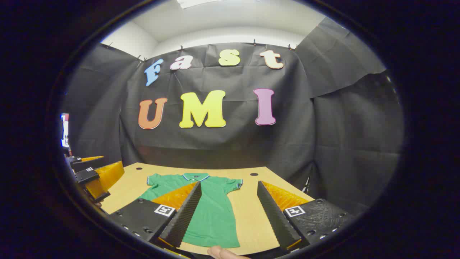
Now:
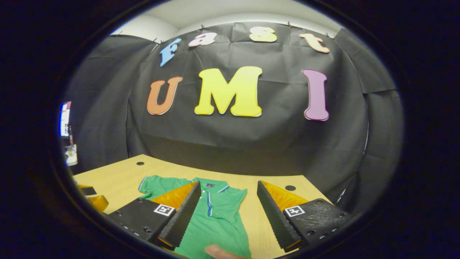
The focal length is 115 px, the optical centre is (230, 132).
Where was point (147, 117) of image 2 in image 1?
[139, 131]
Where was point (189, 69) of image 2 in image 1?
[172, 91]
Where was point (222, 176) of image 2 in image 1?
[204, 170]
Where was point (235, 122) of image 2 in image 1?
[208, 131]
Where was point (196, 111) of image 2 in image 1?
[180, 125]
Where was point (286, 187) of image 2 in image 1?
[251, 174]
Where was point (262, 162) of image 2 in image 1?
[231, 158]
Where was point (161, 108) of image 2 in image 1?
[151, 123]
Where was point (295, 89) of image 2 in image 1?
[249, 104]
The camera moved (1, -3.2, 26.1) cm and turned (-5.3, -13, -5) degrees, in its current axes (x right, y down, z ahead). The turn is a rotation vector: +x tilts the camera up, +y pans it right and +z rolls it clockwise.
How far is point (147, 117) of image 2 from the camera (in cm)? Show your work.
In image 1: (139, 131)
Lens distortion: too large to triangulate
Depth ≈ 66.9 cm
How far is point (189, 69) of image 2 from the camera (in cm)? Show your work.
In image 1: (172, 91)
Lens distortion: too large to triangulate
Depth ≈ 62.5 cm
